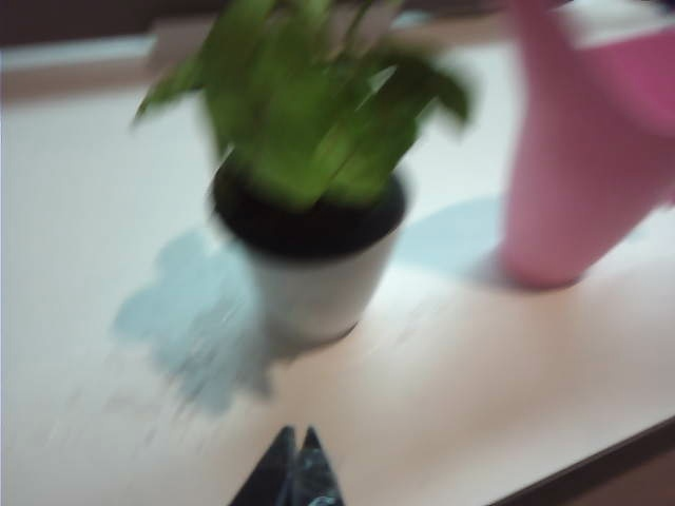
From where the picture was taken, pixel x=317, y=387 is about 37 cm away.
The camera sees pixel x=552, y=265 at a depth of 43 cm.
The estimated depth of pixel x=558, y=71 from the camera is 28 cm.
